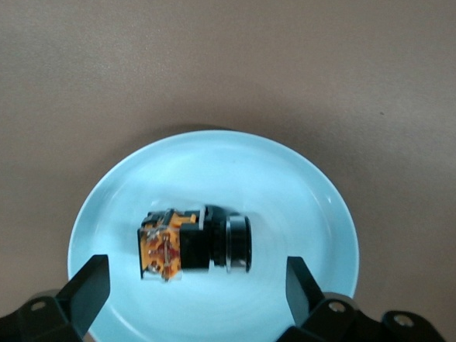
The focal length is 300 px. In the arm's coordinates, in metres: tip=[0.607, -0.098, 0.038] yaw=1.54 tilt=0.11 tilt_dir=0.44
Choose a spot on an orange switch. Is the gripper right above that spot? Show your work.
Orange switch: pixel (195, 241)
Going straight down, the gripper lands at: (197, 260)
Error right in the picture: about 0.000 m
Error up in the picture: about 0.012 m
Picture right, in the arm's axes = (cos(yaw), sin(yaw)) = (cos(1.54), sin(1.54)) = (0.031, 1.000)
Picture up, in the arm's axes = (-sin(yaw), cos(yaw)) = (-1.000, 0.031)
Move = error right * picture right + error up * picture up = 0.000 * (0.031, 1.000) + 0.012 * (-1.000, 0.031) = (-0.012, 0.000) m
Goal = tip + move = (0.607, -0.098) + (-0.012, 0.000) = (0.595, -0.098) m
Distance to move = sqrt((-0.012)^2 + 0.000^2) = 0.012 m
Lined up (within 0.02 m)? 0.012 < 0.02, so yes
